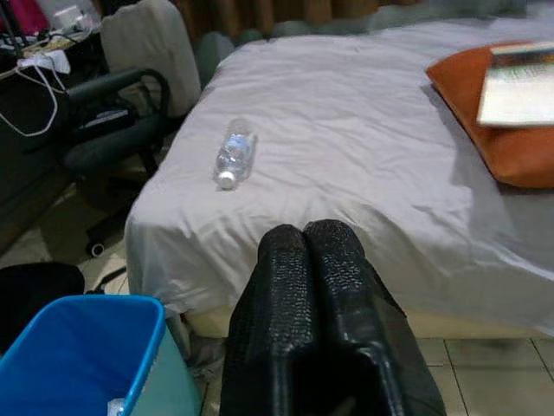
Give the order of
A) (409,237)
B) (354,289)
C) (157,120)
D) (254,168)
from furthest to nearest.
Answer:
(157,120) > (254,168) > (409,237) > (354,289)

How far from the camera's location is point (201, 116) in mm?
919

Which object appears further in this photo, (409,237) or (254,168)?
(254,168)

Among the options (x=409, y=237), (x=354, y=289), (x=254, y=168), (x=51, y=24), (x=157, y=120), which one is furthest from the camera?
(x=51, y=24)

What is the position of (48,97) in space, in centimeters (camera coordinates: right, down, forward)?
(-63.8, -30.5, 96.6)

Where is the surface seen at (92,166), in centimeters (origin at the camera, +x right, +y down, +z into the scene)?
(-53.5, -11.7, 99.8)

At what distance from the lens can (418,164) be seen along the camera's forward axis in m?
0.622

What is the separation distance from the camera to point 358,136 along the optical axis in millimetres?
722

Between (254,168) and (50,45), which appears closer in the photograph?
(254,168)

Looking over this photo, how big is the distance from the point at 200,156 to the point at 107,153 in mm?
427

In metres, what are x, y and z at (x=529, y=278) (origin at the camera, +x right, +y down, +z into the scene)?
(0.379, 0.107, 0.536)

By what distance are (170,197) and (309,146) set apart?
0.935 ft

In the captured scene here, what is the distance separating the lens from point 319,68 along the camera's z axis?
1054 millimetres

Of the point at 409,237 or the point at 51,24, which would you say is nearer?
the point at 409,237

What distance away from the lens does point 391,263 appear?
567 millimetres

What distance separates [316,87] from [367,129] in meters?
0.270

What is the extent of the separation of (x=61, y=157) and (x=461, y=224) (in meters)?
1.075

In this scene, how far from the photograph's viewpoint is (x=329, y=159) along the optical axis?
66.9cm

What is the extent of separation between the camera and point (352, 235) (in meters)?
0.086

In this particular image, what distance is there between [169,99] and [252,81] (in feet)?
0.820

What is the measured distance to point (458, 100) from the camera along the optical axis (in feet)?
2.240

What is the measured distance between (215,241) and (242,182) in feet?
0.405

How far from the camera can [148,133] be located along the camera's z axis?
3.511ft
